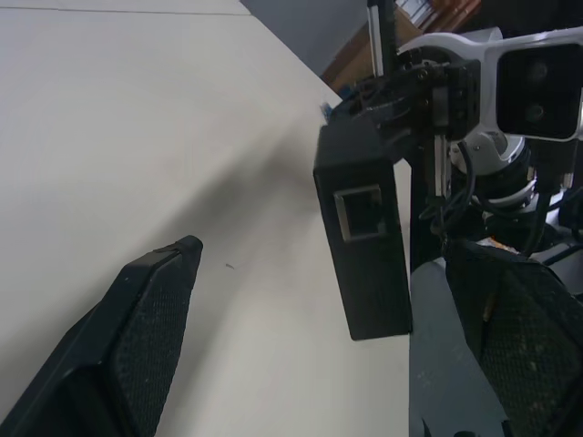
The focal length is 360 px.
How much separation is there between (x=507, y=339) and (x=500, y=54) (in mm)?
138

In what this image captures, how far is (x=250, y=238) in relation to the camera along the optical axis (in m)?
0.255

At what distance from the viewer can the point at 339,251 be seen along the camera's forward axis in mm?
88

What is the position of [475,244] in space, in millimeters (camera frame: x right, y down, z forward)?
(46, 6, 90)

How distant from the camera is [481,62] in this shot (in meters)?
0.163

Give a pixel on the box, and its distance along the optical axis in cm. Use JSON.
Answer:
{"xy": [364, 238], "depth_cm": 8.7}

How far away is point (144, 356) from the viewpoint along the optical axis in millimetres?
66

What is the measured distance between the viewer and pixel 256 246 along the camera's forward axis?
253mm

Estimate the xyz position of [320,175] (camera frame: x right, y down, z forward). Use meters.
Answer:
(0.006, -0.010, 0.081)

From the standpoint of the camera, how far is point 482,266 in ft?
0.265

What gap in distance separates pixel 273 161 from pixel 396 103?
0.211 meters

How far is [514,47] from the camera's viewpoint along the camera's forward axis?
151mm

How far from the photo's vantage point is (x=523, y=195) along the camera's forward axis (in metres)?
0.320

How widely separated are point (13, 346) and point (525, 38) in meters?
0.235

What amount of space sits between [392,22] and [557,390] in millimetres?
170

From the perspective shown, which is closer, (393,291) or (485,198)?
(393,291)

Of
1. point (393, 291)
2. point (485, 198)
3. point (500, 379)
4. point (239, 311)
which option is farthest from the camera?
point (485, 198)

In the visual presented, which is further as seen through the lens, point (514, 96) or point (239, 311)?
point (239, 311)
